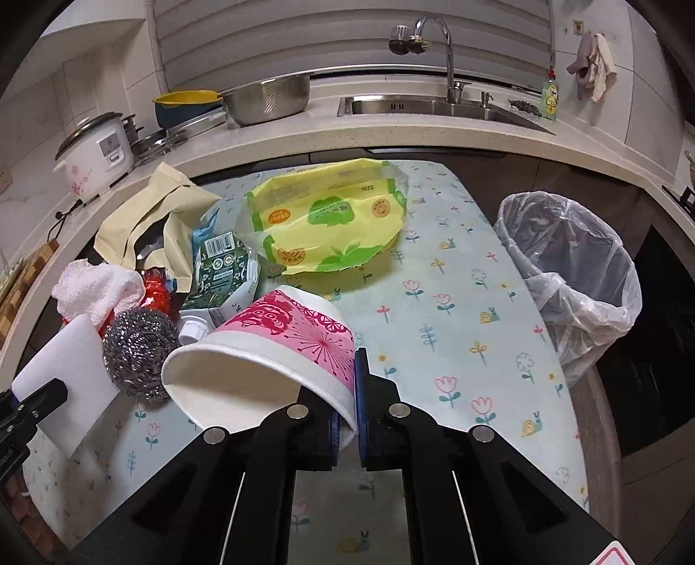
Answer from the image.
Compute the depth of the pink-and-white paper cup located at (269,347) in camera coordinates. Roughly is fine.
9 centimetres
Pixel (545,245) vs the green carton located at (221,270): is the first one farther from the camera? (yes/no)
yes
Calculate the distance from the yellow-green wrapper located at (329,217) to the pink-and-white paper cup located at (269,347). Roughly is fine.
18 centimetres
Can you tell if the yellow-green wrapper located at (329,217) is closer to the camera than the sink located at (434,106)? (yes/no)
yes
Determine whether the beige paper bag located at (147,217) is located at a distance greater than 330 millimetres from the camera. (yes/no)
no
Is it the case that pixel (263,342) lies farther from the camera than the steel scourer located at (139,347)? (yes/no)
no
